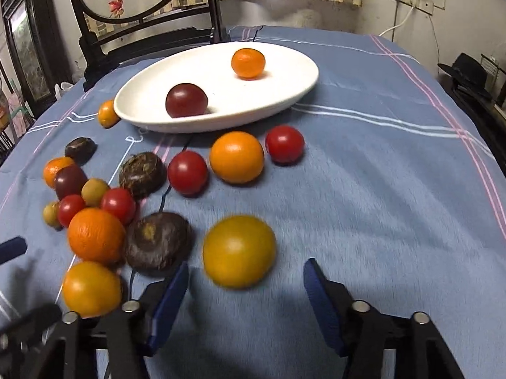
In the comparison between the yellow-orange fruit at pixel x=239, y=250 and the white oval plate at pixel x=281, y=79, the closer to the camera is the yellow-orange fruit.
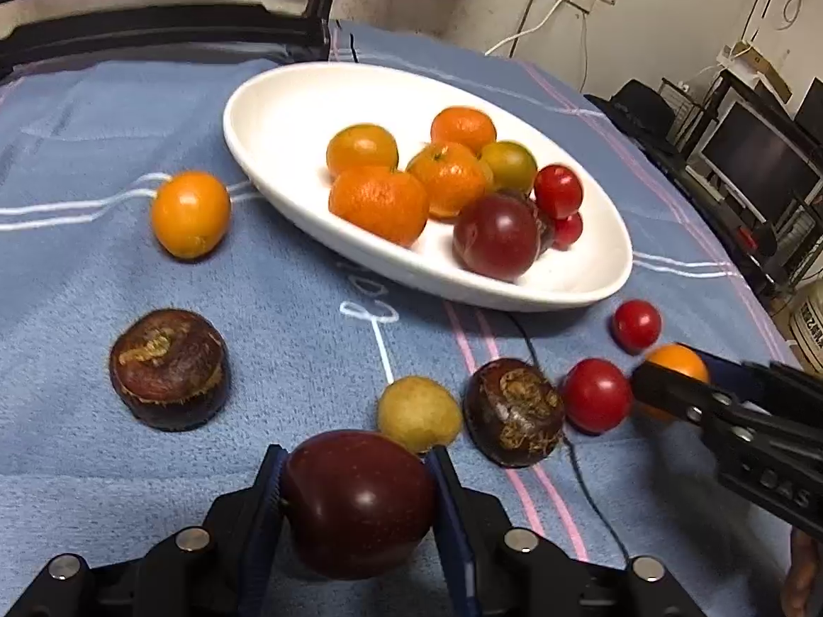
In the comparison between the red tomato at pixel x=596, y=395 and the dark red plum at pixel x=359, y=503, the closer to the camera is the dark red plum.
